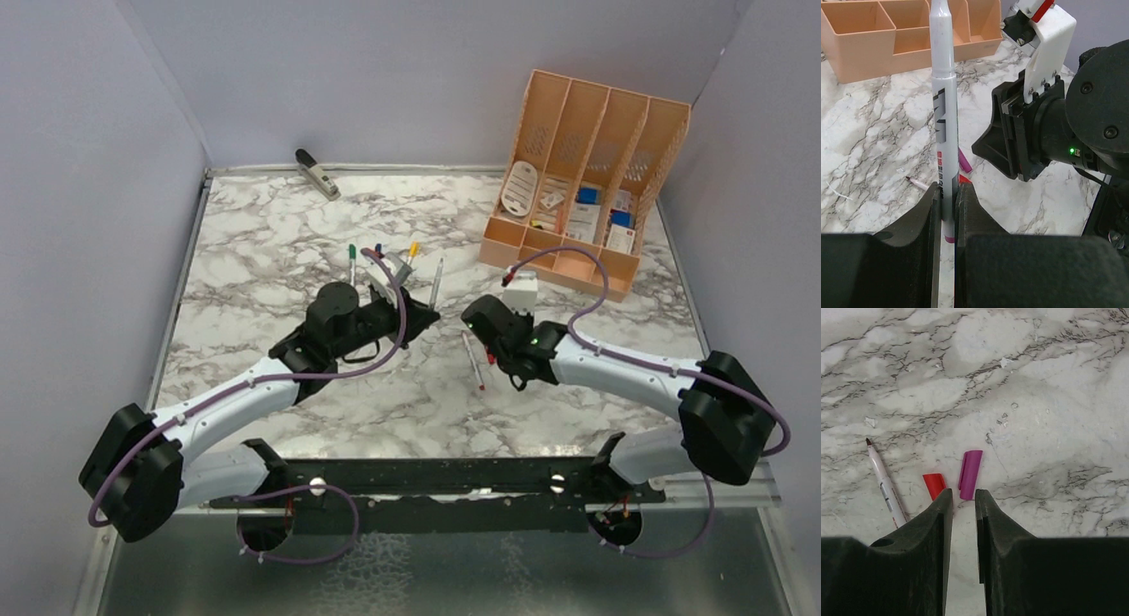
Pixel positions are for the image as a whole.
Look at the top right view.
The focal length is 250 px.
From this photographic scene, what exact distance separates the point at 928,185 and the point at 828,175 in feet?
0.417

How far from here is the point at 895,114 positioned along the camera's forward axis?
1.266ft

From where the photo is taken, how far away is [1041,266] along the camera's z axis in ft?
0.107

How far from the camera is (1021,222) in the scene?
1.231ft

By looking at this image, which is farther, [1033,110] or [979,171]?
[979,171]

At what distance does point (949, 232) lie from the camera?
133mm

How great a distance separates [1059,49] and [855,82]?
1.030ft

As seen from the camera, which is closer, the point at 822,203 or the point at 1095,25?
the point at 822,203

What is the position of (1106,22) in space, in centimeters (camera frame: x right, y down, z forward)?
(28.9, -29.1, 56.7)

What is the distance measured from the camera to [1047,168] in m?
0.446

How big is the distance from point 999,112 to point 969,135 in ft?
0.599

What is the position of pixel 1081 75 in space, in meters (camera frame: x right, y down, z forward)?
(0.056, -0.041, 0.134)

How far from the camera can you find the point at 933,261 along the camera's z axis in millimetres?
99

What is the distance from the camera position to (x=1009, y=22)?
197 millimetres

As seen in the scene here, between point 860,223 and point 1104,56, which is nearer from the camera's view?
point 1104,56

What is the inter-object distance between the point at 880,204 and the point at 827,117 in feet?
0.484

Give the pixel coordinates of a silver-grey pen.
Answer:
(944, 115)

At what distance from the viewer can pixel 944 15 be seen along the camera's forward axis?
8.5cm
